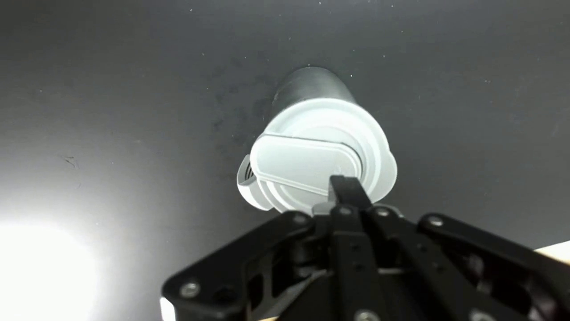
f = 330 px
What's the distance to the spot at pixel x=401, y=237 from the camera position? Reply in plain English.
It's 10.4 centimetres away.
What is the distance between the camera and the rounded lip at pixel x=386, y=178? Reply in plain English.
Approximately 19.3 centimetres.
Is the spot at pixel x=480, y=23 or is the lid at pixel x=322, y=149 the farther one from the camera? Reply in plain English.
I think the spot at pixel x=480, y=23.
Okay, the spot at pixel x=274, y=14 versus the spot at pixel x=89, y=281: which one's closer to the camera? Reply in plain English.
the spot at pixel x=274, y=14
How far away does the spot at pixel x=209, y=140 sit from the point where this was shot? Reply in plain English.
Looks like 46.0 centimetres.
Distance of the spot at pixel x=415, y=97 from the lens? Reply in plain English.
Around 43.0 centimetres.
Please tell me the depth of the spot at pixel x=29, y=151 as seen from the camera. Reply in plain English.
The spot at pixel x=29, y=151 sits about 47.6 centimetres away.
